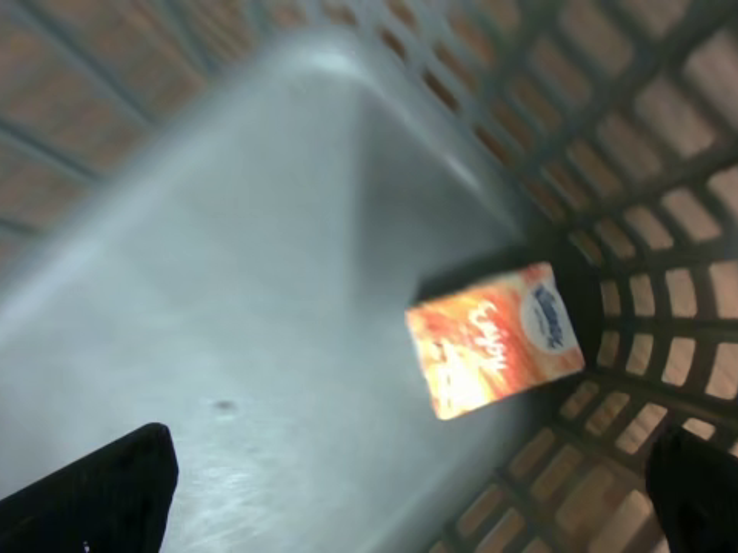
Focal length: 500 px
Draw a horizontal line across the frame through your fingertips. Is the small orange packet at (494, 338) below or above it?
Above.
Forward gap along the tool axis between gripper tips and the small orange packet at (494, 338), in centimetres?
~11.9 cm.
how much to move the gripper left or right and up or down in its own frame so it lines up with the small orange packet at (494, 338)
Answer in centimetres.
3.9 cm to the right and 5.2 cm down.
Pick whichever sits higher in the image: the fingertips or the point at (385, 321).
The point at (385, 321).
